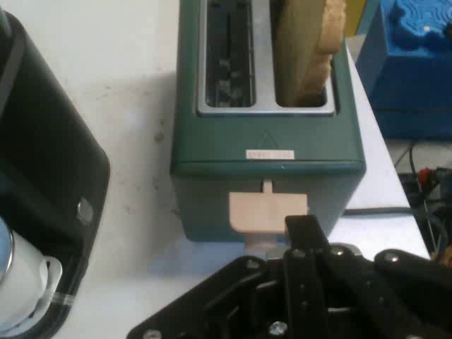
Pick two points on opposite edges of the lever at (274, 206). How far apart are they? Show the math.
Physical span ~ 5.0 cm
Opposite edges: (229, 208), (307, 206)
Span in pixels = sqrt((307 - 229)**2 + (208 - 206)**2) = 78 px
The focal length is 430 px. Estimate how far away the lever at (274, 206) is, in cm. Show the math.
Depth = focal length * physical span / span in pixels = 430 * 5.0 / 78 = 27.6 cm
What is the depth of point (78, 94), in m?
0.498
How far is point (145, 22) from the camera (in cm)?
55.0
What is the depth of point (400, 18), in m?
0.867
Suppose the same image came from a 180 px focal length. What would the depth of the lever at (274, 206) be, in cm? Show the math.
Depth = focal length * physical span / span in pixels = 180 * 5.0 / 78 = 11.5 cm
